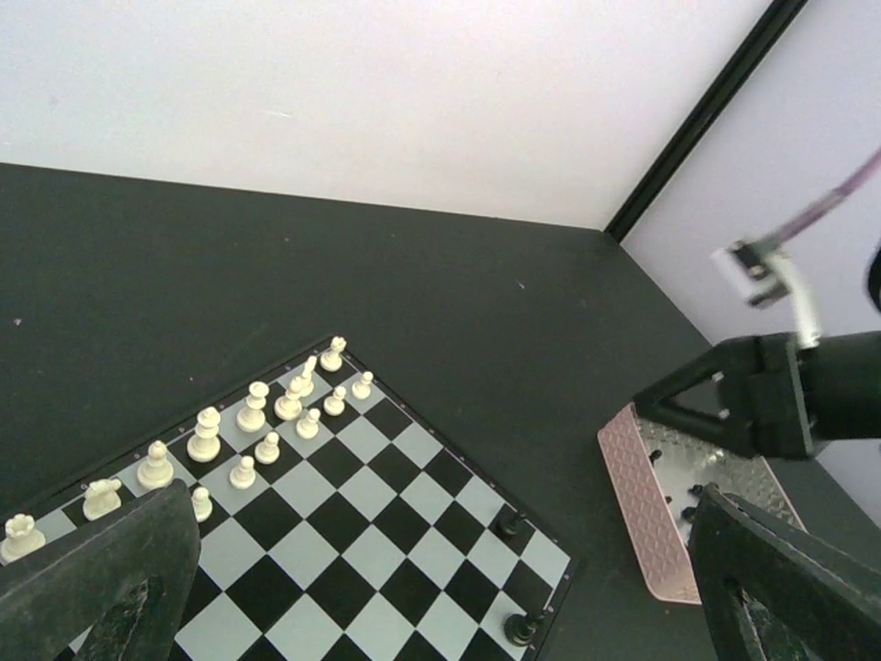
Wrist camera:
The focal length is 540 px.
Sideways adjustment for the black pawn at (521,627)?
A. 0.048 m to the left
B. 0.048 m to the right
B
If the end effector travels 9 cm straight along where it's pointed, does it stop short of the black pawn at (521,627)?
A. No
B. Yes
B
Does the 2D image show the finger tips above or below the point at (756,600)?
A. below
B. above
B
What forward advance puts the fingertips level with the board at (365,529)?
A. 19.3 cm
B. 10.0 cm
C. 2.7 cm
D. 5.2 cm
A
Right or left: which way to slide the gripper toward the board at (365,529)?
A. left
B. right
A
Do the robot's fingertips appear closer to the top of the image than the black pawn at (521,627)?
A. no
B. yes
B
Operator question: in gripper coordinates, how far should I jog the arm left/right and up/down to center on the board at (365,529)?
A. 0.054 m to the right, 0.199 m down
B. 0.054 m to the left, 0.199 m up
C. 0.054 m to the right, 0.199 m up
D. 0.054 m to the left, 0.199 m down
D
